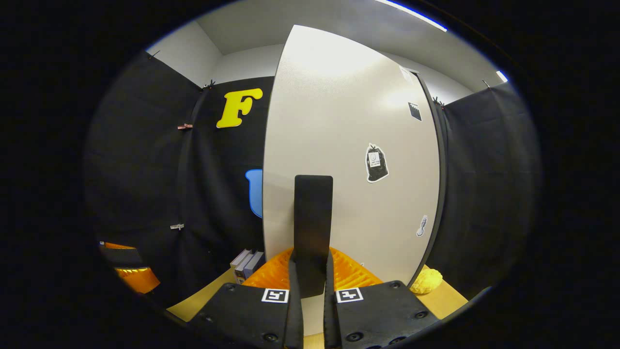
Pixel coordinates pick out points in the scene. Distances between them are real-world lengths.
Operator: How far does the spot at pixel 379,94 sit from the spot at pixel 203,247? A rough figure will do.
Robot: 1.18m.
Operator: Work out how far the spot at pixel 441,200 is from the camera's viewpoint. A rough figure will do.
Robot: 0.25m.
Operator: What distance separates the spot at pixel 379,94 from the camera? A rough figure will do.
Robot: 0.22m.
